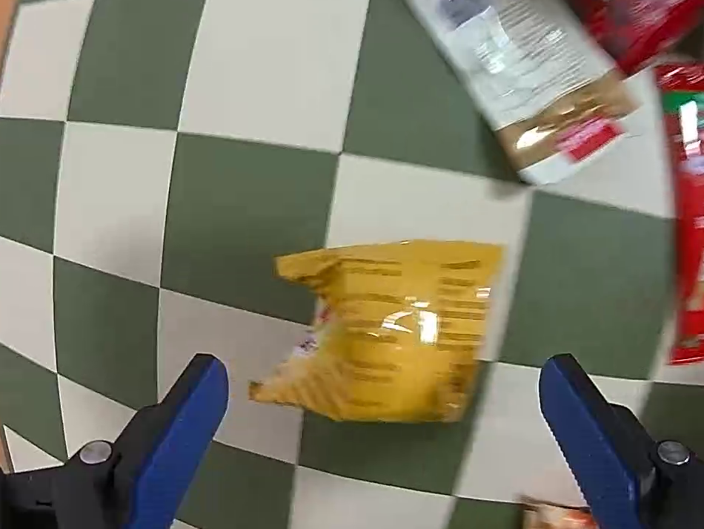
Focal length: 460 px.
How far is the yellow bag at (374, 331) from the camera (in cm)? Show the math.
Real size ≈ 5.9 cm
Edge pixels: (356, 422), (393, 243)
Size in pixels = sqrt((393 - 356)^2 + (422 - 243)^2) = 183 px
Distance = focal length * real size / size in pixels = 460 * 5.9 / 183 = 14.8 cm
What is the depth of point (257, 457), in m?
0.194
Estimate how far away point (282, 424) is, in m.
0.190
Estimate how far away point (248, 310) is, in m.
0.187
